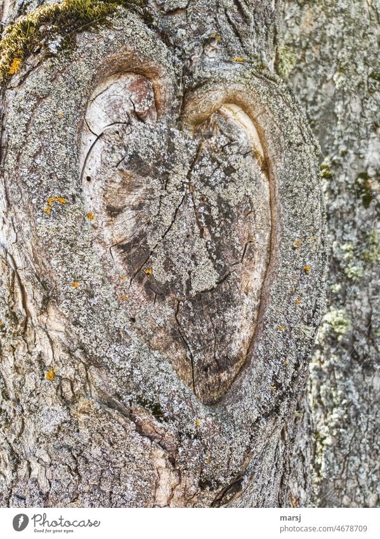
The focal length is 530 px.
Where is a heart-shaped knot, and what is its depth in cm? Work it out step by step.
Position in the image: (181, 227)
Opposite edges: (137, 75), (224, 392)
Size in pixels = √((224 - 137)² + (392 - 75)²) = 329 px
Actual size ≈ 25.0 cm
Distance = focal length × actual size / size in pixels = 530 × 25.0 / 329 = 40.3 cm
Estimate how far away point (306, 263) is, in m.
0.42
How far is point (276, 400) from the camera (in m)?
0.41
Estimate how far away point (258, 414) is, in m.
0.40
